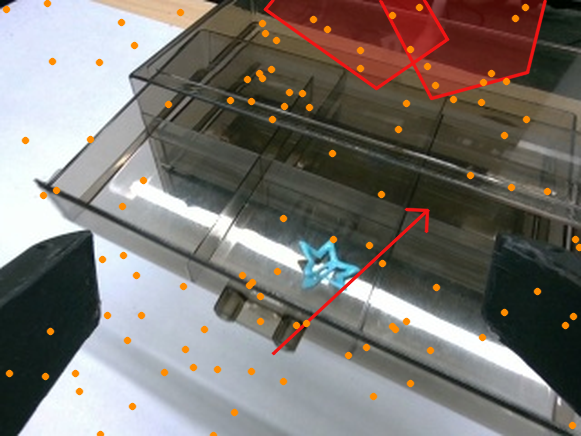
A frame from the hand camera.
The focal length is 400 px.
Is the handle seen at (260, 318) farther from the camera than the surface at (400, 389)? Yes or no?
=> No
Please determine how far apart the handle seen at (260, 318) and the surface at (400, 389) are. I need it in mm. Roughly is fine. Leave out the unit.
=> 112
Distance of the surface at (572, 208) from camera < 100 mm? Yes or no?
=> No
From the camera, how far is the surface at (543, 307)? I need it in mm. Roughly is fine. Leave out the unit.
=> 79
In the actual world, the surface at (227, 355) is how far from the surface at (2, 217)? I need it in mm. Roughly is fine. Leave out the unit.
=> 194
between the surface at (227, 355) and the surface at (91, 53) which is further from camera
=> surface at (91, 53)
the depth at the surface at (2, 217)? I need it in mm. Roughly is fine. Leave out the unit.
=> 265
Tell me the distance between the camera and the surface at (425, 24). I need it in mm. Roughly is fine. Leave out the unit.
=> 245
